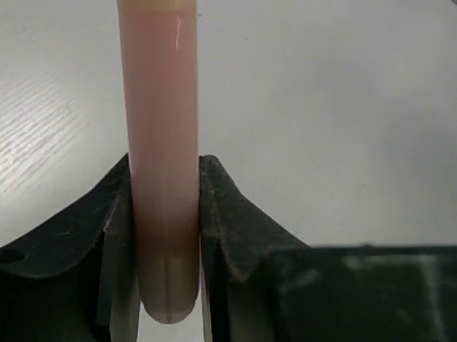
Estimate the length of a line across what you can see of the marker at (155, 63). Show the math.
Real span: about 1.3 cm
Edge pixels: (123, 65), (196, 62)
Apparent span = sqrt((196 - 123)^2 + (65 - 62)^2) = 73 px
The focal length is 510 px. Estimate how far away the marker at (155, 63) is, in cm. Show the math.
Distance = focal length * real span / apparent span = 510 * 1.3 / 73 = 9.1 cm
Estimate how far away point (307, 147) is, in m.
0.38
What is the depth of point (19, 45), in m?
0.33
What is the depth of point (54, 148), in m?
0.30
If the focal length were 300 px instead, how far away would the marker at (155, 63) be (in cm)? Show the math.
Distance = focal length * real span / apparent span = 300 * 1.3 / 73 = 5.3 cm
